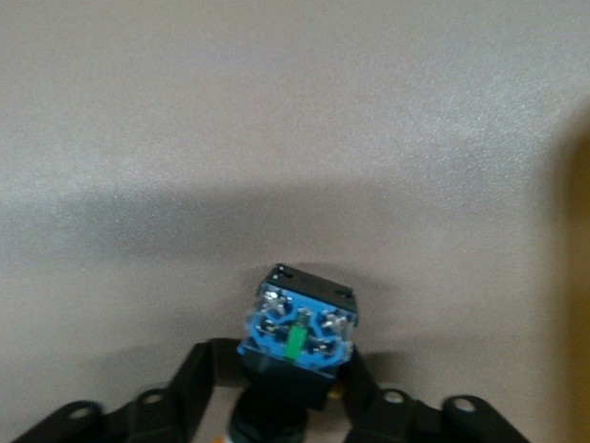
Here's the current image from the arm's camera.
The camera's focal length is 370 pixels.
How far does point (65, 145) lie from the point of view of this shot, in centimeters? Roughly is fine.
15 centimeters.
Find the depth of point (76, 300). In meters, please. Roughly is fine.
0.16 meters.
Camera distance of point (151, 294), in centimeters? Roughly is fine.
16 centimeters.
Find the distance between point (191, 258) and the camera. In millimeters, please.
152 millimeters.
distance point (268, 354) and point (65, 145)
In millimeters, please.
119 millimeters.
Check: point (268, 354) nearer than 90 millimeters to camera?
No.
